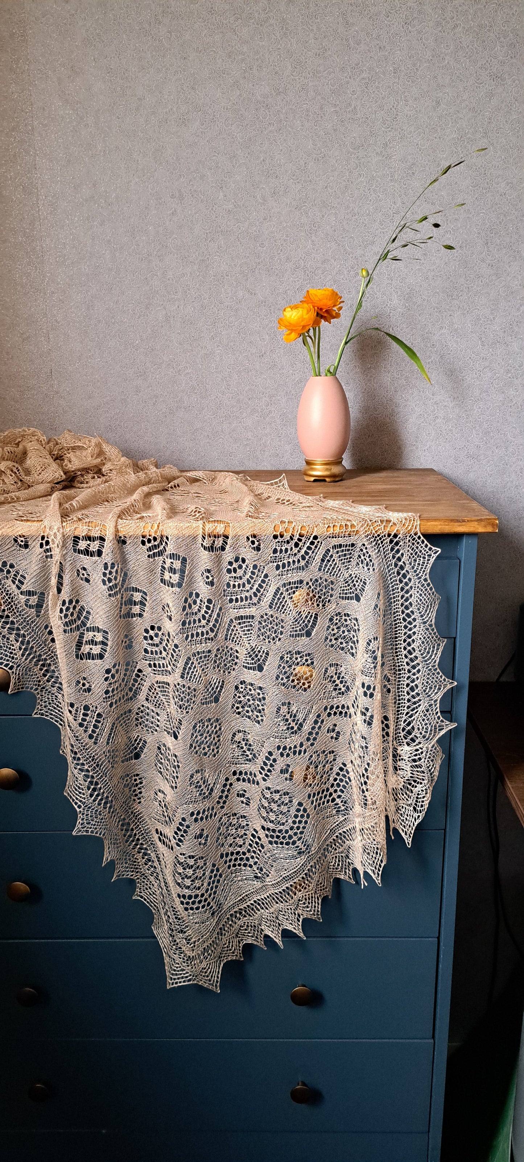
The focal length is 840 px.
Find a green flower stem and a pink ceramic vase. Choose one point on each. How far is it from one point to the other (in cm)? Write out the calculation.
Green flower stem: at (381, 257), depth: about 128.6 cm
Pink ceramic vase: at (323, 428), depth: about 122.1 cm
Offset across the image: about 29.0 cm
Depth offset = 128.6 - 122.1 = 6.5 cm
Distance = sqrt(offset across the image^2 + depth offset^2) = sqrt(29.0^2 + 6.5^2) = 29.7 cm
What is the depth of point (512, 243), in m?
1.340
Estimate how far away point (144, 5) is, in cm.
127.9
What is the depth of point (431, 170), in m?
1.318
